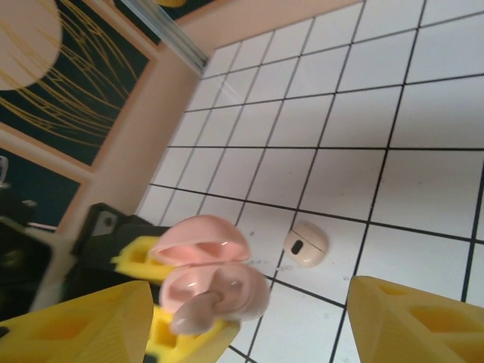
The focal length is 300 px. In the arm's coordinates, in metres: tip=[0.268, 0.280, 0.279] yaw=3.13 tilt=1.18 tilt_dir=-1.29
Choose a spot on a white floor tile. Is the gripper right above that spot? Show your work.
White floor tile: at (340, 181)
Spot straight below the gripper: (423, 359)
Error right in the image ~ -0.030 m
Error up in the image ~ 0.208 m
Image right, in the arm's axes = (cos(yaw), sin(yaw)) = (cos(3.13), sin(3.13)) = (-1.000, 0.012)
Image up, in the arm's axes = (-sin(yaw), cos(yaw)) = (-0.012, -1.000)
Move = error right * image right + error up * image up = -0.030 * (-1.000, 0.012) + 0.208 * (-0.012, -1.000) = (0.028, -0.208) m
Target = tip + move = (0.268, 0.280) + (0.028, -0.208) = (0.296, 0.072) m
Length of the move = sqrt(0.028**2 + (-0.208)**2) = 0.210 m
Lined up (within 0.02 m)? 0.210 >= 0.02, so no
